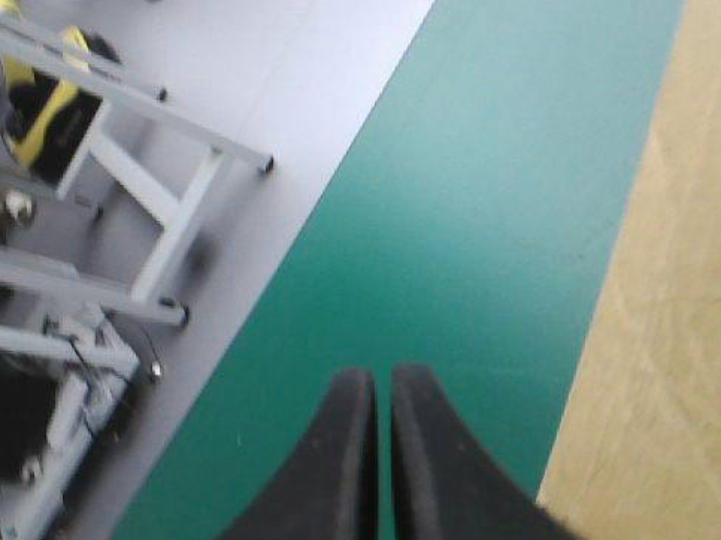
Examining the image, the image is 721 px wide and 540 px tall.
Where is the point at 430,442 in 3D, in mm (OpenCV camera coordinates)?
(9, 21, 92)

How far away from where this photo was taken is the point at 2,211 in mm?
3736

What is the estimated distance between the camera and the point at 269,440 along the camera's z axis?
649mm

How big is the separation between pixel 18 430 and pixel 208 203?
93.3cm

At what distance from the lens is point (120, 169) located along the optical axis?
2990mm

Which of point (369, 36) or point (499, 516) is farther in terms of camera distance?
point (369, 36)

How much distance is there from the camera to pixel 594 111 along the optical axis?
1.657 feet

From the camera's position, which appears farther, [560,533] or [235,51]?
[235,51]

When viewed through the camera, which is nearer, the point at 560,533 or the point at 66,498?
the point at 560,533

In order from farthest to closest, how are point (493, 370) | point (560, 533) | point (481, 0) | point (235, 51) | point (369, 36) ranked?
1. point (235, 51)
2. point (369, 36)
3. point (481, 0)
4. point (493, 370)
5. point (560, 533)

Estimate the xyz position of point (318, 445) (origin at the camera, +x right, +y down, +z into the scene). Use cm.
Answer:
(-0.5, 2.2, 9.2)

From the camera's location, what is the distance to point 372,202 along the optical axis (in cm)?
64.9

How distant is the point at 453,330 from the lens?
21.25 inches

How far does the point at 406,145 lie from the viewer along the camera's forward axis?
63.9 cm

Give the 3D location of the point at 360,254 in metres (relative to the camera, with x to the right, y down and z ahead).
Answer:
(0.000, -0.014, 0.640)

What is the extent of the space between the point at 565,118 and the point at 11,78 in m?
3.606

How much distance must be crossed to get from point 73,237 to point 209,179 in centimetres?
132.3

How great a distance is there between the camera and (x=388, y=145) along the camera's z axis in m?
0.656

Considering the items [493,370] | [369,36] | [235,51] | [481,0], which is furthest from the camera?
[235,51]

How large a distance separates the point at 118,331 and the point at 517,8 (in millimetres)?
2329

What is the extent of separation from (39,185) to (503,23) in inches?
125.64

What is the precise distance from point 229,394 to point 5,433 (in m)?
1.957

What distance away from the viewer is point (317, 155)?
2260 millimetres
